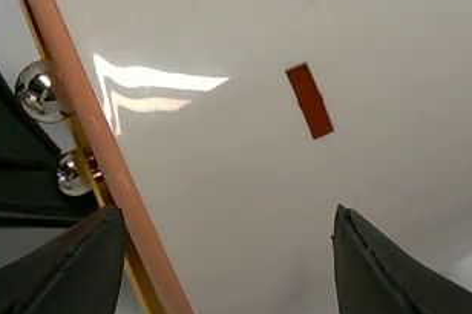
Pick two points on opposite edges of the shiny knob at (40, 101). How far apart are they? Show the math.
True size ~ 2.2 cm
Edge pixels: (28, 66), (48, 123)
Apparent size = sqrt((48 - 28)**2 + (123 - 66)**2) = 60 px
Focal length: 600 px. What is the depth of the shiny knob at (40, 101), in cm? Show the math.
Depth = focal length * true size / apparent size = 600 * 2.2 / 60 = 22.0 cm
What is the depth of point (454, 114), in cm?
19.4
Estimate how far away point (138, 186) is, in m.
0.171
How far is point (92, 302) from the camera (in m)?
0.121
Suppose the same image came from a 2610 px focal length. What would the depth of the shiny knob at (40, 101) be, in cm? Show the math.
Depth = focal length * true size / apparent size = 2610 * 2.2 / 60 = 95.7 cm
